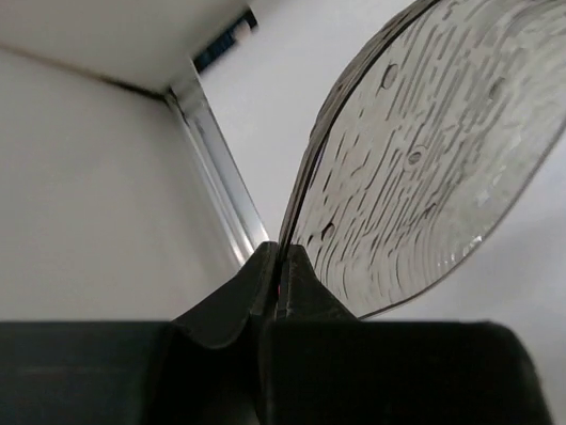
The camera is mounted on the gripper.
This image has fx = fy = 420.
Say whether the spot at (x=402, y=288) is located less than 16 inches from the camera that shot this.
Yes.
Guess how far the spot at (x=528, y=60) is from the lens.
6.6 inches.
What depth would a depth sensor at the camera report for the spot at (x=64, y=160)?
18.5 inches.
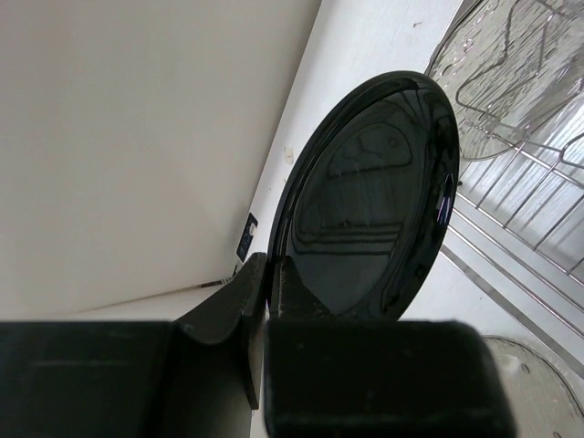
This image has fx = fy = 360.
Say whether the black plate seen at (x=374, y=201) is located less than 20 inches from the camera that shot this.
Yes.
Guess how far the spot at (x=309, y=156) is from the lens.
5.6 inches.
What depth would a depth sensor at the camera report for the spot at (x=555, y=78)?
12.0 inches.
